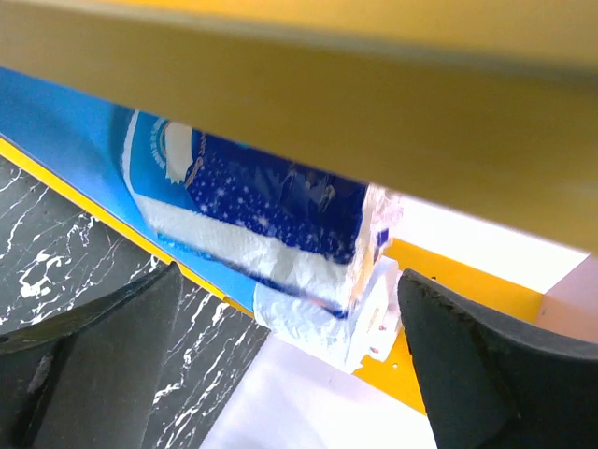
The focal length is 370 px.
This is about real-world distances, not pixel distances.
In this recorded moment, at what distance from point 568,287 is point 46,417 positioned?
47.8 cm

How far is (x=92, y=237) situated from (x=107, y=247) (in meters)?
0.023

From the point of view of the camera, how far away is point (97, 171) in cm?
16.2

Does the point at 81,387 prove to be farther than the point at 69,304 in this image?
No

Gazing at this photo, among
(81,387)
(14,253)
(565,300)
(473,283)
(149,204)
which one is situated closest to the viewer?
(81,387)

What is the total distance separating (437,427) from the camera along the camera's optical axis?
0.108 metres

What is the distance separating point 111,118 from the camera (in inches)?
6.04

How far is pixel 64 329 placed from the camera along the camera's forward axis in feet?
0.264

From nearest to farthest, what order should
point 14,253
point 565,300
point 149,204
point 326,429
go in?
point 149,204 → point 14,253 → point 565,300 → point 326,429

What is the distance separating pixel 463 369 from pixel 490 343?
1.6cm

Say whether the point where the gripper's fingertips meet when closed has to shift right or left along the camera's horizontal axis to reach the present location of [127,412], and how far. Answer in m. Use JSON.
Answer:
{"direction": "left", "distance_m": 0.045}

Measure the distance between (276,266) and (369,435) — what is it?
2.252 ft

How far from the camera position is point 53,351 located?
0.232 ft

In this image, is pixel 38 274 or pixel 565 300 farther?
pixel 565 300

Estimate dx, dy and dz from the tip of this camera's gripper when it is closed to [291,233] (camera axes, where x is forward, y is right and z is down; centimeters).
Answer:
(-1.4, 0.2, -1.6)

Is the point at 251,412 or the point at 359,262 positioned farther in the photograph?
the point at 251,412

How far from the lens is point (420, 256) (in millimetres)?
515

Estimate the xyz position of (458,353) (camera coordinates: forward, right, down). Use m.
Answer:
(0.095, 0.043, 0.033)

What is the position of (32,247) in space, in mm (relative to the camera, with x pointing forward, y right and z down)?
(295, -211, 17)

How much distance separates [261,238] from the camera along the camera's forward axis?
14.5 cm

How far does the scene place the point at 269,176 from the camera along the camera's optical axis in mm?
127

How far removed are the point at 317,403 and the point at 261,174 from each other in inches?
28.65

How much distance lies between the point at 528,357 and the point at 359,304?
0.757 feet

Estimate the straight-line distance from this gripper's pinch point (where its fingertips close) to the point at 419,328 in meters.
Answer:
0.054

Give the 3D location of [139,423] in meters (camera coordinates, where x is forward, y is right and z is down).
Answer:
(0.110, -0.046, 0.060)

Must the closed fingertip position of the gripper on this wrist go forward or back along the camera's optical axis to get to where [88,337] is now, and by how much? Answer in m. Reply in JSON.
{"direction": "back", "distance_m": 0.067}

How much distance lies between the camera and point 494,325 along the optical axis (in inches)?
3.37
